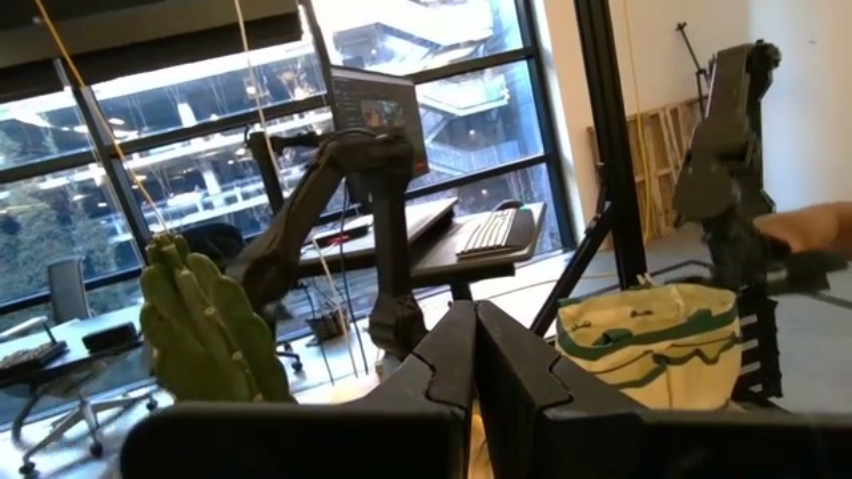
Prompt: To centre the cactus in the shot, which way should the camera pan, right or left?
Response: left

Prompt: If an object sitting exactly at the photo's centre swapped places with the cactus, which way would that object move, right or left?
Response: left

